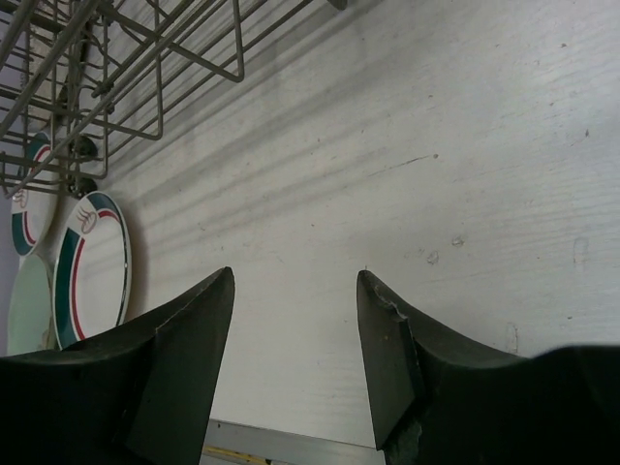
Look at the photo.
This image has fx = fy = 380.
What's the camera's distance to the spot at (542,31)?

17.5 centimeters or so.

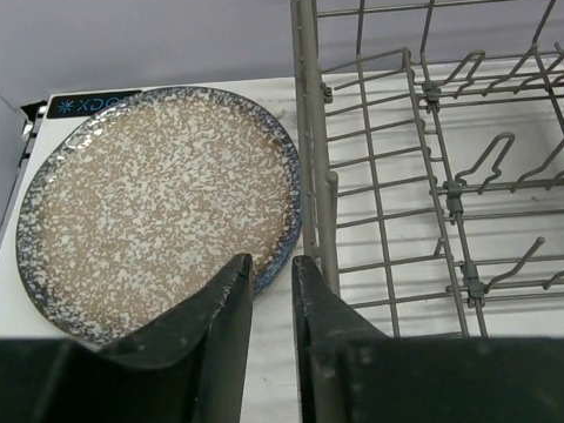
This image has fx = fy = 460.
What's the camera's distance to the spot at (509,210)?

40.0 centimeters or so.

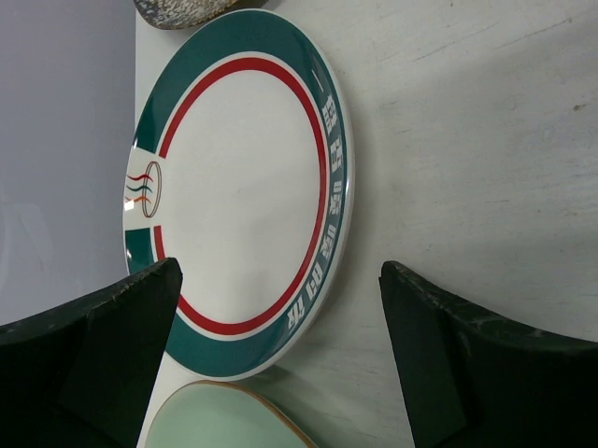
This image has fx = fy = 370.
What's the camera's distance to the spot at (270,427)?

16.4 centimeters or so.

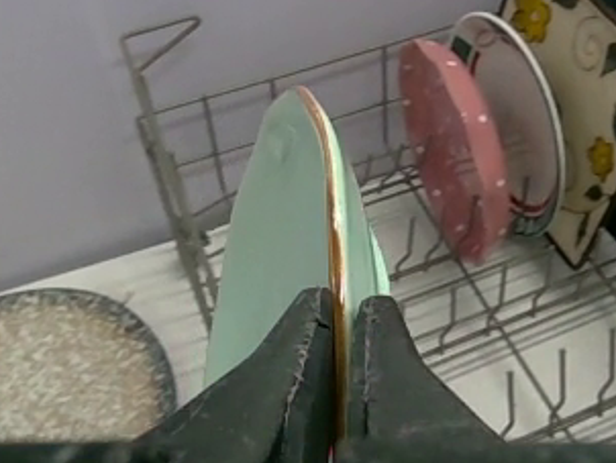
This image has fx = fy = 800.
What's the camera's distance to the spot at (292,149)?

19.7 centimeters or so.

